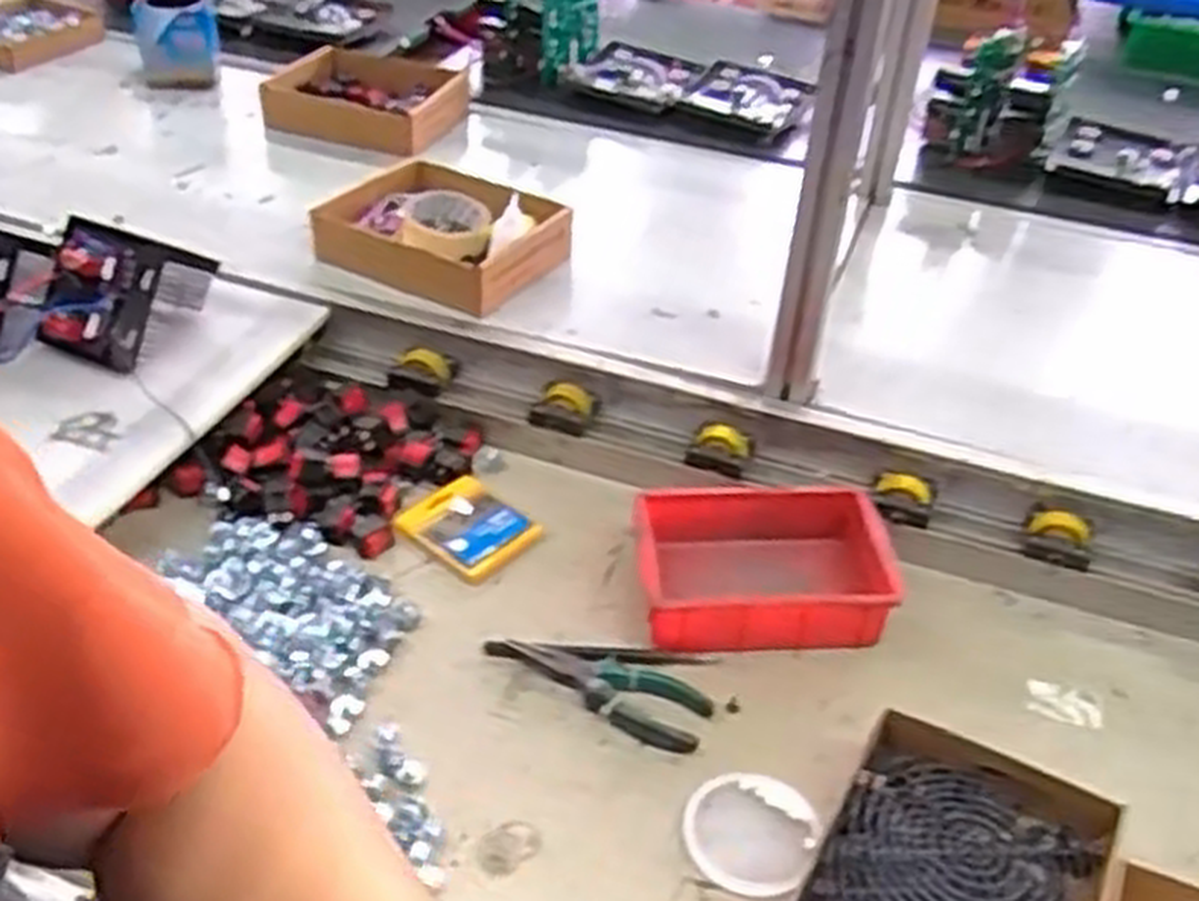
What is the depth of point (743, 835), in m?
0.758
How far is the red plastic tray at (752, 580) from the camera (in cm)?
92.3
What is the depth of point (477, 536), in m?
0.965
